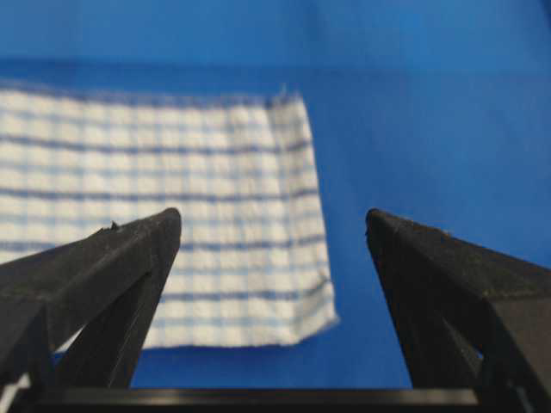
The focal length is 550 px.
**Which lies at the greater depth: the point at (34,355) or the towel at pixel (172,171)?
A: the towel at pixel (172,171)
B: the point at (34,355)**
A

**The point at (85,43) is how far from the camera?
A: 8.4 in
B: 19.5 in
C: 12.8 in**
C

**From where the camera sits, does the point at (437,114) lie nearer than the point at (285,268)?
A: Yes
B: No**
B

